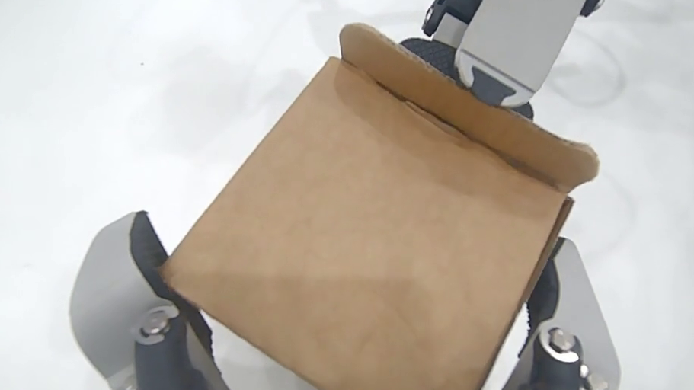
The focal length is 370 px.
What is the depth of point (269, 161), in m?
0.104
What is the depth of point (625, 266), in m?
0.200
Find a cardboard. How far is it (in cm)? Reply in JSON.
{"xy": [383, 238], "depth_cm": 9.8}
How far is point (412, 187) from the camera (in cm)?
10.3
